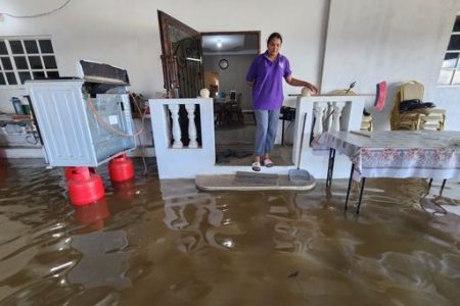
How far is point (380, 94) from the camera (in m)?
2.265
